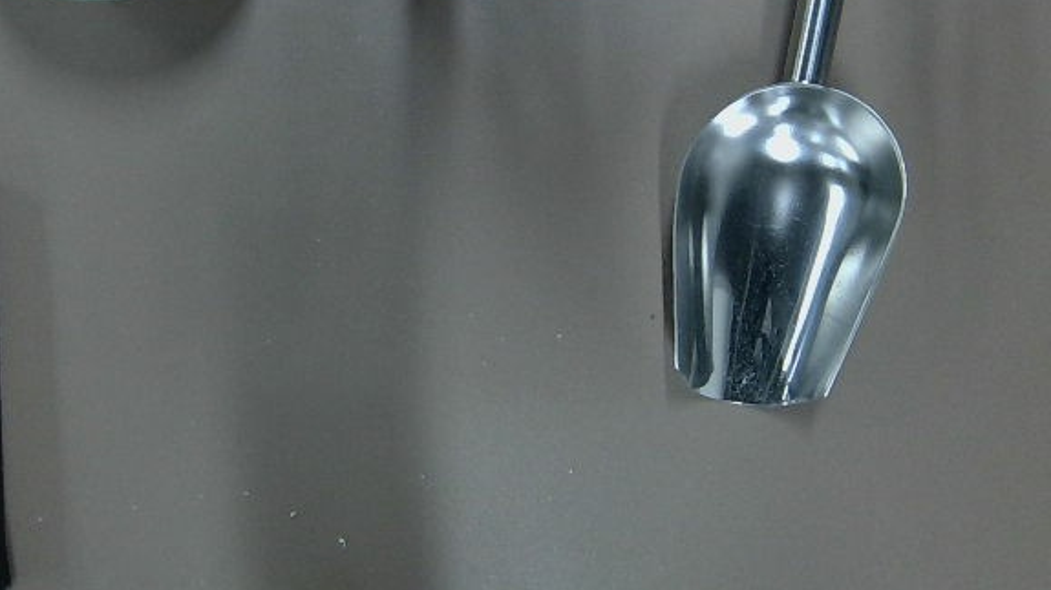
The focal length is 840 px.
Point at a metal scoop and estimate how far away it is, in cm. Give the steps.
Position in the image: (788, 207)
Opposite edges: (724, 110), (906, 177)
Apparent size = sqrt((906 - 724)^2 + (177 - 110)^2) = 194 px
True size: about 8.0 cm
Distance = focal length * true size / apparent size = 840 * 8.0 / 194 = 34.6 cm
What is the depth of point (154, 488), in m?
0.41
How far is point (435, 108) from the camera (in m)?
0.41
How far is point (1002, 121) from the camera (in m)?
0.40
